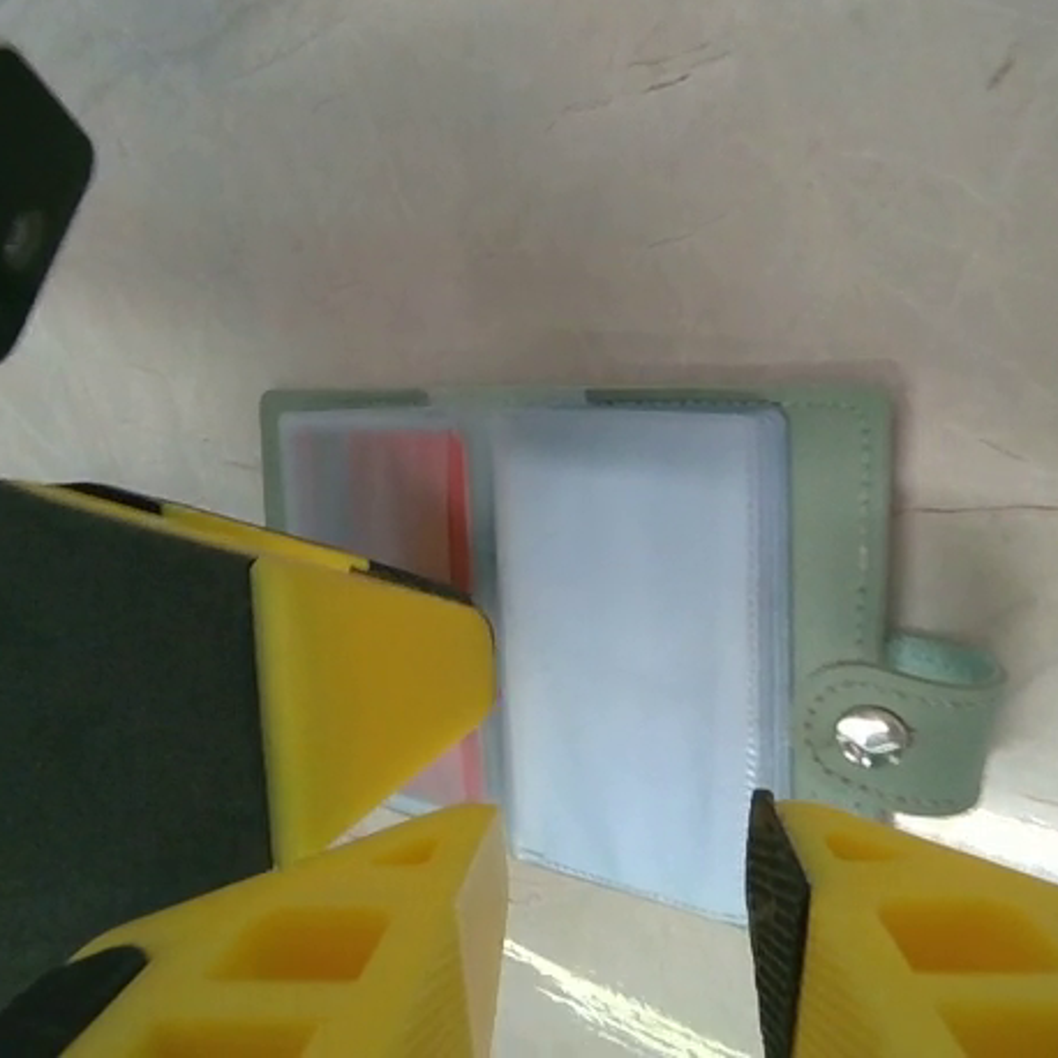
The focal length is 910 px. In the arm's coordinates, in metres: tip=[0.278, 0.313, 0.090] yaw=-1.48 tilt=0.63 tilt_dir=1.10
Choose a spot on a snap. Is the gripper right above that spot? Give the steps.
Snap: pixel (874, 738)
Where the gripper would land: (849, 663)
Error right in the image ≈ 0.005 m
Error up in the image ≈ -0.012 m
Image right, in the arm's axes = (cos(yaw), sin(yaw)) = (cos(-1.48), sin(-1.48)) = (0.091, -0.996)
Image up, in the arm's axes = (-sin(yaw), cos(yaw)) = (0.996, 0.091)
Move = error right * image right + error up * image up = 0.005 * (0.091, -0.996) + (-0.012) * (0.996, 0.091) = (-0.011, -0.006) m
Target = tip + move = (0.278, 0.313) + (-0.011, -0.006) = (0.267, 0.307) m
Distance to move = sqrt((-0.011)^2 + (-0.006)^2) = 0.013 m
Lined up (within 0.02 m)? 0.013 < 0.02, so yes
